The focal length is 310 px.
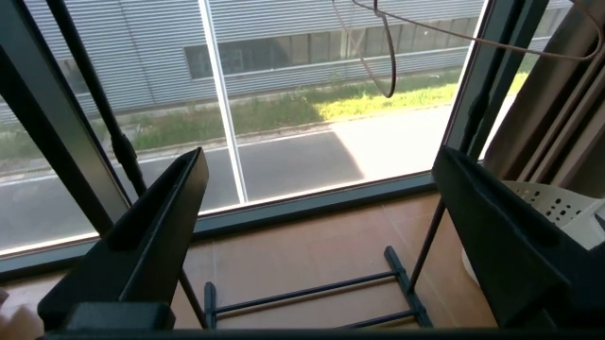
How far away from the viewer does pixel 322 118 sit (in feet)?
4.462

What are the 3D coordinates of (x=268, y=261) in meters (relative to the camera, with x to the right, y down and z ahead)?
(-0.125, 0.371, 1.269)

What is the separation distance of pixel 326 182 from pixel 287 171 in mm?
236

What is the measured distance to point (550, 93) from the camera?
1226mm

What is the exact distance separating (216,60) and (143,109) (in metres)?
0.333

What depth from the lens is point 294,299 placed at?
3.738ft

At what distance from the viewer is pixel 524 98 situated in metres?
1.322

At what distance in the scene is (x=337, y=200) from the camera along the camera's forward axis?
1.496 metres

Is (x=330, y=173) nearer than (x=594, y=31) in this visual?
No

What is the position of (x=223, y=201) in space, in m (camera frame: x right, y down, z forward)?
(-0.378, 0.152, 1.541)

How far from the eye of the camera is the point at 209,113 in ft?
4.008

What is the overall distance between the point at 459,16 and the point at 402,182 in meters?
0.783

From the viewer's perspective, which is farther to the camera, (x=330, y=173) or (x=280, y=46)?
(x=330, y=173)

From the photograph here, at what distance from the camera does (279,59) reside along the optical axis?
114.7cm

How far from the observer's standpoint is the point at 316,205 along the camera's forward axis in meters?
1.470

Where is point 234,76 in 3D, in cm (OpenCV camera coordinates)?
(-24.0, -35.5, 114.6)

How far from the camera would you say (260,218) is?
4.634 feet

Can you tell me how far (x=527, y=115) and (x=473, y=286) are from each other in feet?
2.551

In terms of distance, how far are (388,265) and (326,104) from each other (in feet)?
2.343

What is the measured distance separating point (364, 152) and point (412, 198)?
1.080 feet
